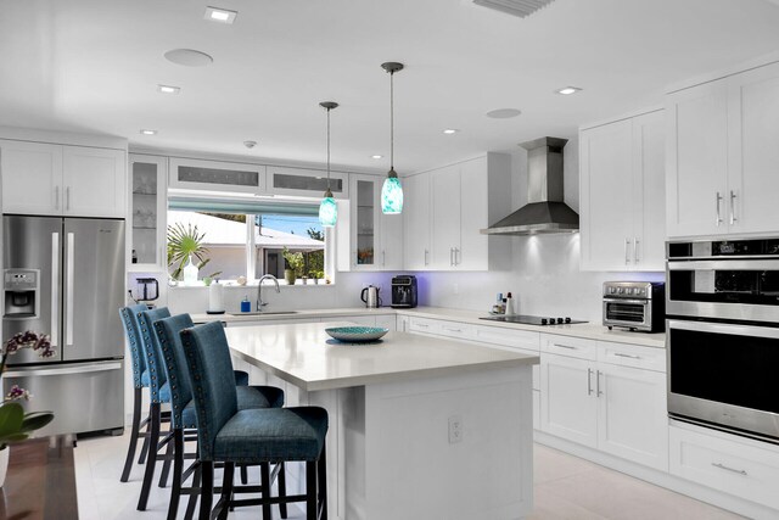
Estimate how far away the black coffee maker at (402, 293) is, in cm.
628.9
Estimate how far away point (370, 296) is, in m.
6.359
